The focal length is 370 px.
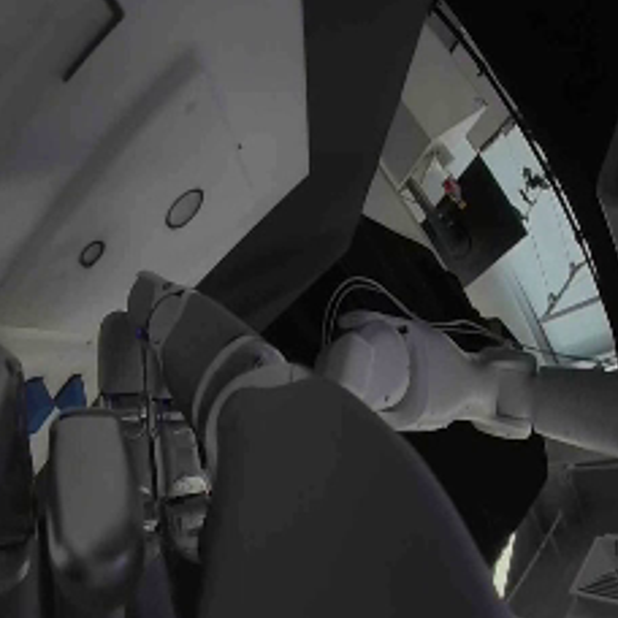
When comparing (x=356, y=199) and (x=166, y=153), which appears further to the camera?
(x=356, y=199)

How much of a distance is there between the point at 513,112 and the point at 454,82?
384 millimetres

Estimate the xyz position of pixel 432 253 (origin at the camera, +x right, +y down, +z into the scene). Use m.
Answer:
(0.491, -0.190, 1.455)

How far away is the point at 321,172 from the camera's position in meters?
0.283

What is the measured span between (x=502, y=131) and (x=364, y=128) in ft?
8.666

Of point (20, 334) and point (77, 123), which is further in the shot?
point (20, 334)

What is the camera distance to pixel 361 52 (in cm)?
19.4

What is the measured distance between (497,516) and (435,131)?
1240 millimetres

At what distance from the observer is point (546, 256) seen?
2.833 m

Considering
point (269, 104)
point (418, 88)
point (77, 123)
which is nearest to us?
point (77, 123)

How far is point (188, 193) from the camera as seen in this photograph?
16.2 cm

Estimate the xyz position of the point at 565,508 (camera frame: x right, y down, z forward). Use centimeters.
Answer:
(242.6, 126.9, 274.0)

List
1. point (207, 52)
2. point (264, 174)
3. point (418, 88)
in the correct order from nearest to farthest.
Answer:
point (207, 52) → point (264, 174) → point (418, 88)

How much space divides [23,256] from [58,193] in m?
0.023

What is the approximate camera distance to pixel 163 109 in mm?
114

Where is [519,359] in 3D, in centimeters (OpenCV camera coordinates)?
(30.7, 4.3, 49.4)

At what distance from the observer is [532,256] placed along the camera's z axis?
2.918 meters

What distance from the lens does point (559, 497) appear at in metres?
2.723

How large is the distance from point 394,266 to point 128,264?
1.289 metres

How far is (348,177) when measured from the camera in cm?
35.1

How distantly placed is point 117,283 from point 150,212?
0.039m

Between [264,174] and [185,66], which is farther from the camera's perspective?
[264,174]

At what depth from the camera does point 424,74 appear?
4.609ft
